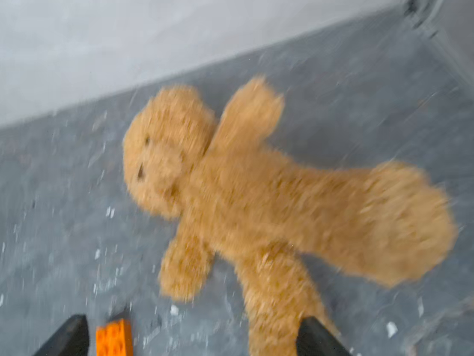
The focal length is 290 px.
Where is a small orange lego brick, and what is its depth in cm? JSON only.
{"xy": [113, 336], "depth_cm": 29.8}
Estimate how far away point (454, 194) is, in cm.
30.2
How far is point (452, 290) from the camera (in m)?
0.265
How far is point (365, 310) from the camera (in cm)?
27.4
